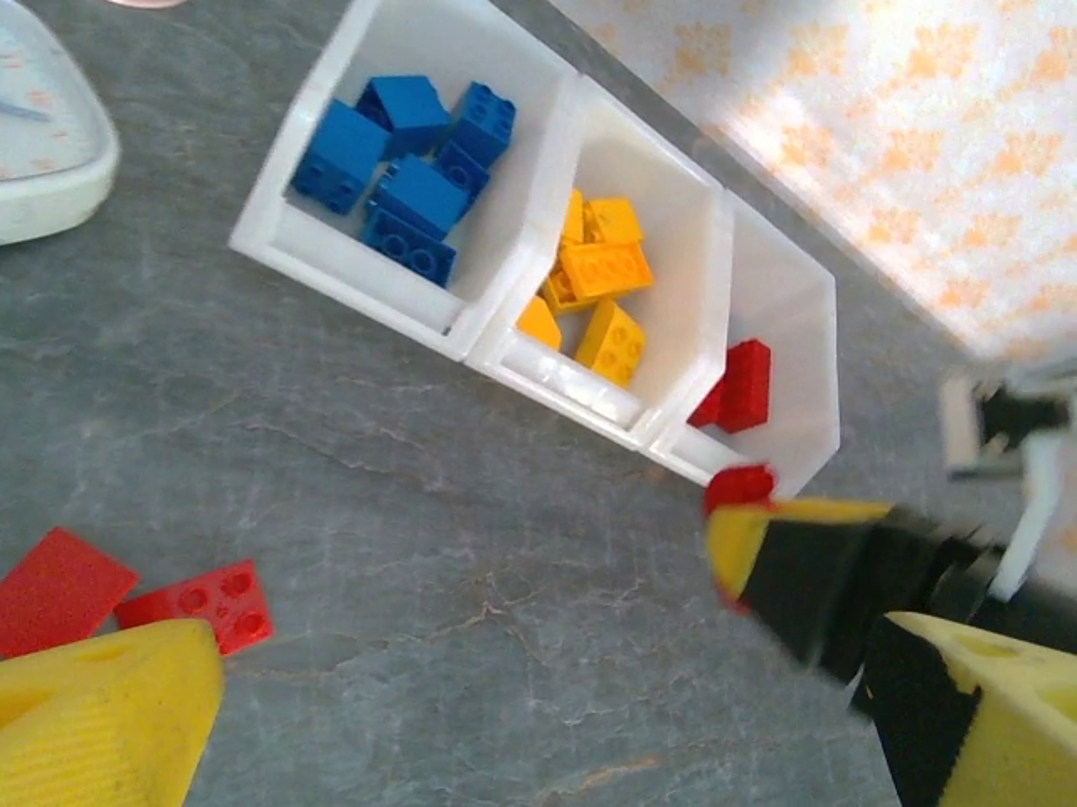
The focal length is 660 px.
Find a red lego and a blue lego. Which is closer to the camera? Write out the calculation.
Red lego: pixel (737, 402), depth ~ 46.4 cm
Blue lego: pixel (345, 150), depth ~ 32.6 cm
Compare the depths: 32.6 < 46.4
Closer: blue lego
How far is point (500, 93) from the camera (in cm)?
38.8
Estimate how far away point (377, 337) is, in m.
0.345
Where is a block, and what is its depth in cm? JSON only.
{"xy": [61, 592], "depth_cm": 21.4}
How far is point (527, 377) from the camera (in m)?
0.348
